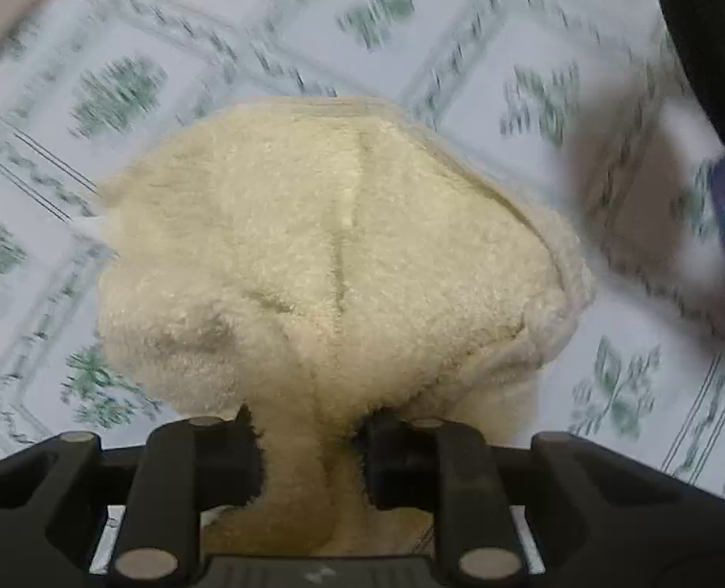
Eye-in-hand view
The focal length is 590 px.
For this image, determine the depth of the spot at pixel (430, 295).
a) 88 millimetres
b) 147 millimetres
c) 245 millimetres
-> b
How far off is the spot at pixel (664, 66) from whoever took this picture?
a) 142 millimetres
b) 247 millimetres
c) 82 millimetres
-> b
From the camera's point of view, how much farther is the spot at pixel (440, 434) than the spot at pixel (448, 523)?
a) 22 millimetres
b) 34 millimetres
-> b
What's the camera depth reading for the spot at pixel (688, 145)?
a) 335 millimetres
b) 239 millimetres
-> b
